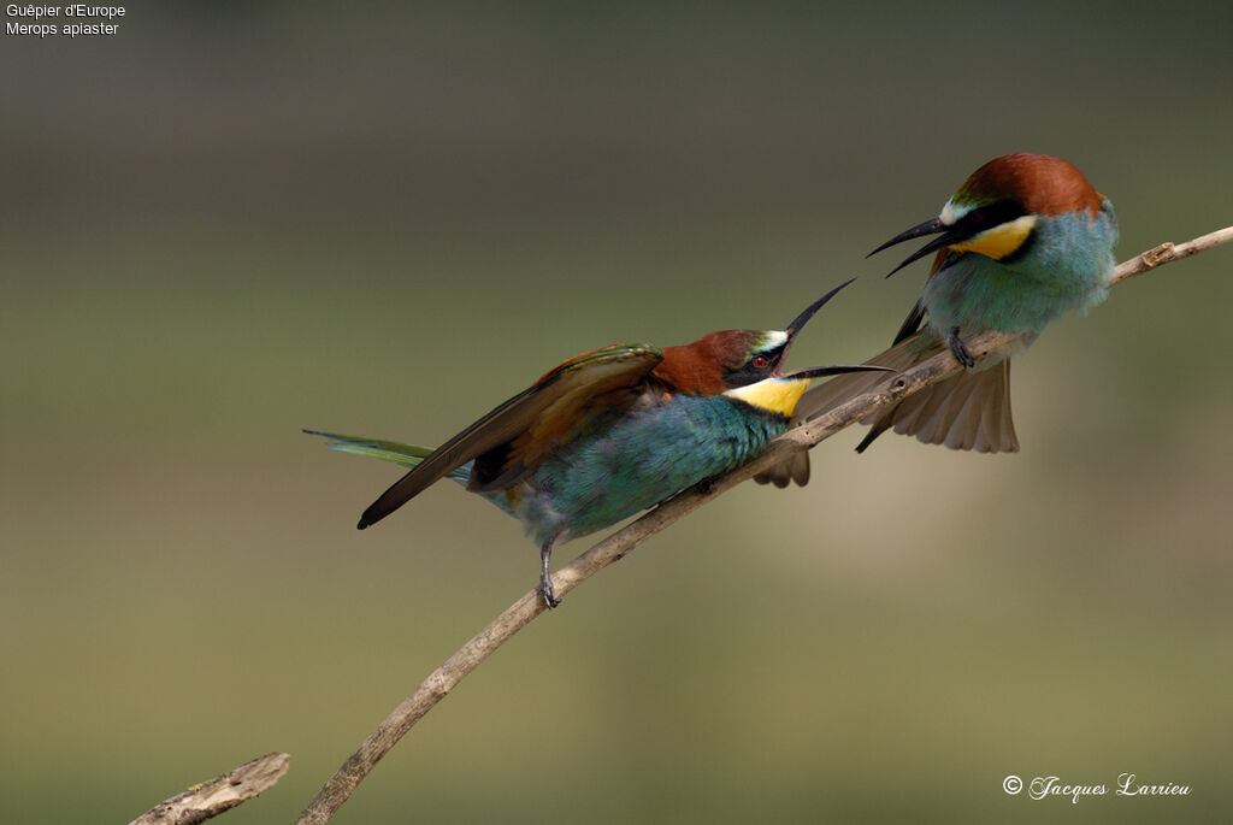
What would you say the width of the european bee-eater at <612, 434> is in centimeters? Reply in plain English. The european bee-eater at <612, 434> is approximately 5.5 cm in width.
